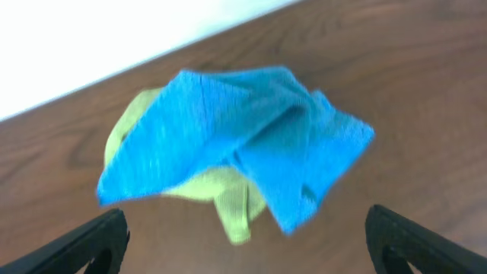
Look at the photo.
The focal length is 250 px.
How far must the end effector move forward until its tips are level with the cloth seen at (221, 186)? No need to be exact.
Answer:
5 inches
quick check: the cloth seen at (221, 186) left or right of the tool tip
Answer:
left
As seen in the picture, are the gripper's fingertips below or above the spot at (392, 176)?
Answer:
below
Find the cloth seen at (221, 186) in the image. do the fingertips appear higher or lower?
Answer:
lower
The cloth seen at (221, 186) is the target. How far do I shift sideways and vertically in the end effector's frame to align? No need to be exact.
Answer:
left: 1 inch, down: 3 inches
